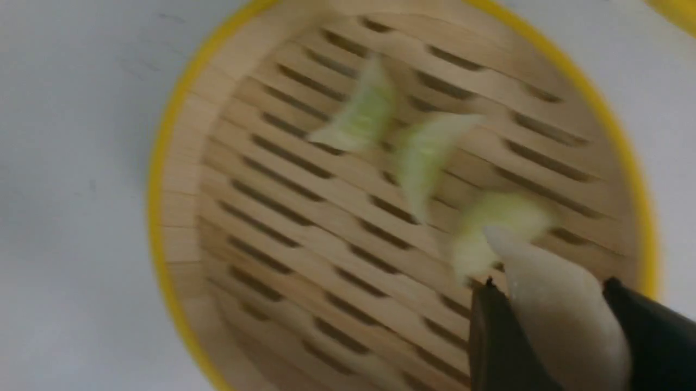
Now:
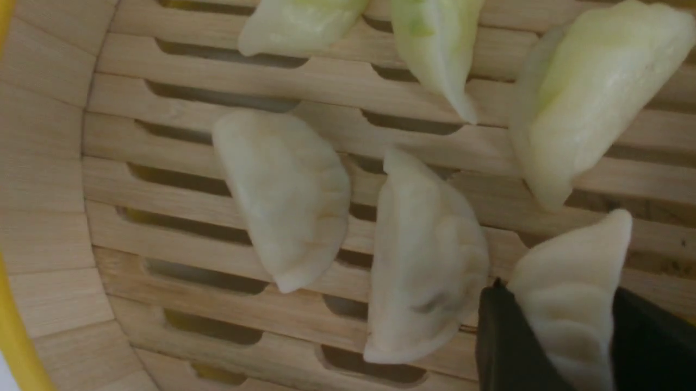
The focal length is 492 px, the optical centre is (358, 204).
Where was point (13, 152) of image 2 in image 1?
[172, 159]
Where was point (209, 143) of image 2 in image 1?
[277, 181]
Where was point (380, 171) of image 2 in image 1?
[368, 231]
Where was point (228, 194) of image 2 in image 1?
[280, 214]
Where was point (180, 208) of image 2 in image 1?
[250, 213]
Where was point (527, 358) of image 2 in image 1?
on the gripper
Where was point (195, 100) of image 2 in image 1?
[277, 153]
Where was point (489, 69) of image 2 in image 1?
[443, 197]
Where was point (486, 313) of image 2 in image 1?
on the gripper
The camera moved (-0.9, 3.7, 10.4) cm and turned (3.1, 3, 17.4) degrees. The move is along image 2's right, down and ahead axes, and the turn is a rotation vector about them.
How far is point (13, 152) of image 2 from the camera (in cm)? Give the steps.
Same point in image 1: (172, 159)
Lens distortion: small
With the camera's turn undone = (172, 159) rotated by (-3.1, -3, -17.4) degrees = (141, 247)
Shift in x = 141 - 13 = 128 px
Pixels from centre = 141 - 358 = -217 px
Depth = (focal length · move right - pixels from centre · move ahead) / shift = (492 · (-0.9) - (-217) · 10.4) / 128 = (-442.8 - (-2256.8)) / 128 = 1814 / 128 = 14.2 cm
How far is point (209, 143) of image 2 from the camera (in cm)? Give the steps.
Same point in image 1: (277, 181)
Lens distortion: small
With the camera's turn undone = (277, 181) rotated by (-3.1, -3, -17.4) degrees = (251, 237)
Shift in y = 237 - 143 = 94 px
Pixels from centre = 237 - 204 = 33 px
Depth = (focal length · move down - pixels from centre · move ahead) / shift = (492 · 3.7 - 33 · 10.4) / 94 = (1820.4 - 343.2) / 94 = 1477.2 / 94 = 15.7 cm
